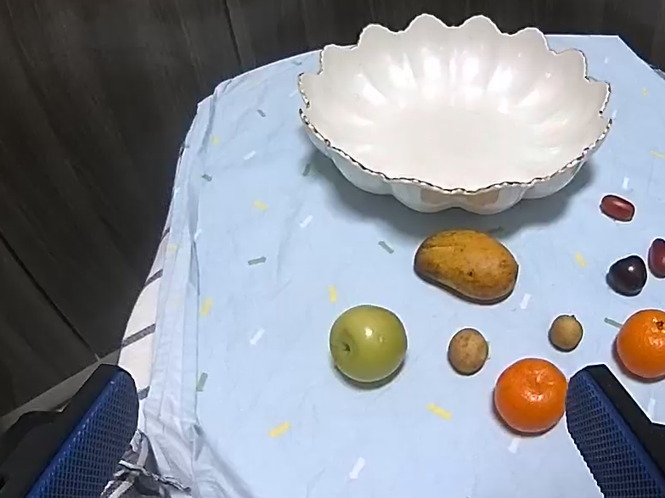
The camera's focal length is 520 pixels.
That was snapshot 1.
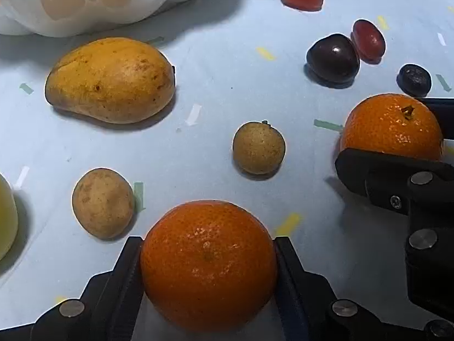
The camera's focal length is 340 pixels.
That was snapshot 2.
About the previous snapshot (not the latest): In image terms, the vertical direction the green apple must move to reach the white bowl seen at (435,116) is up.
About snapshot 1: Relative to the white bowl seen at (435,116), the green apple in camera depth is closer.
